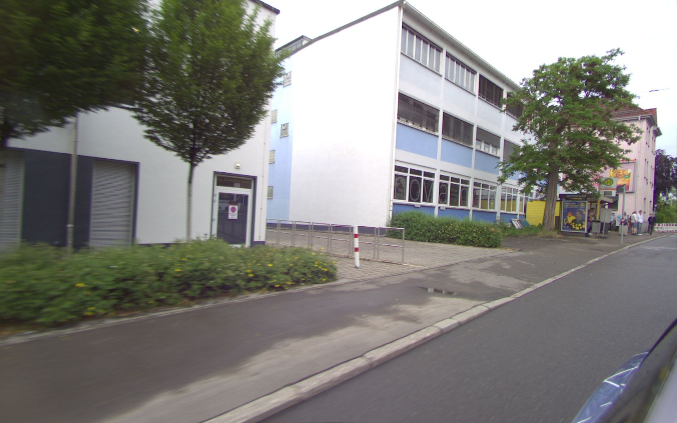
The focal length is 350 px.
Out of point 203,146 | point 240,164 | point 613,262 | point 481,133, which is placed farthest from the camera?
point 481,133

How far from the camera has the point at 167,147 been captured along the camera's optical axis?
745 centimetres

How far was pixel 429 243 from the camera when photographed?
13643mm

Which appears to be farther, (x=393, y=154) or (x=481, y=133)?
(x=481, y=133)

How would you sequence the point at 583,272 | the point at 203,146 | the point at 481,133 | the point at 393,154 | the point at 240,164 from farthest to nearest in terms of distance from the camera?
the point at 481,133 → the point at 393,154 → the point at 240,164 → the point at 583,272 → the point at 203,146

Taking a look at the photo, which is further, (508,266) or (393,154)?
(393,154)

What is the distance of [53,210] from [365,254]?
8503 mm

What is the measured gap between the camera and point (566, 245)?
14.4 m

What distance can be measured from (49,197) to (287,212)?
14.3 meters

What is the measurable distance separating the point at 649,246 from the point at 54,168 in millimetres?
23459

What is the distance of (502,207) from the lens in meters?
30.2

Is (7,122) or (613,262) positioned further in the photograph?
(613,262)

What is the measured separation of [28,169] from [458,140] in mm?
19362

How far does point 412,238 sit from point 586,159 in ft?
36.7

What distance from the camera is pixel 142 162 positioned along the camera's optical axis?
10.6 metres

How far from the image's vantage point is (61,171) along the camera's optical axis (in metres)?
9.24

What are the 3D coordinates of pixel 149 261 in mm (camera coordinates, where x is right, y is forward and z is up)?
(-2477, 4697, -701)

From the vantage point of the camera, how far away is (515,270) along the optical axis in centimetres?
828

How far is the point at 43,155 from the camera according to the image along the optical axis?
8993 mm

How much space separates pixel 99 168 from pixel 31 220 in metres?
2.03

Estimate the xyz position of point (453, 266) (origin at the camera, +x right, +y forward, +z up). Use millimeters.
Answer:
(2933, 8585, -1392)

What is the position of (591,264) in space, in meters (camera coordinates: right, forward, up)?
(7.38, 10.02, -1.56)

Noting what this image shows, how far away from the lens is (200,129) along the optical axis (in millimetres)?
7643
